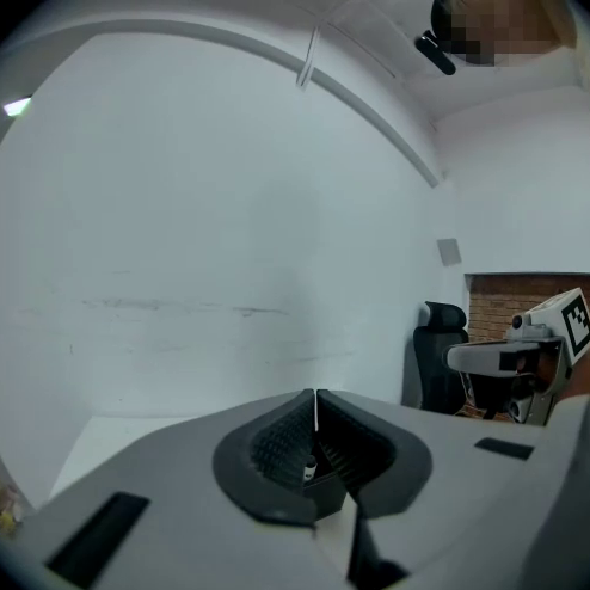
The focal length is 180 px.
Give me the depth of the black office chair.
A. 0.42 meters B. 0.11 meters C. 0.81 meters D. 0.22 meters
C.
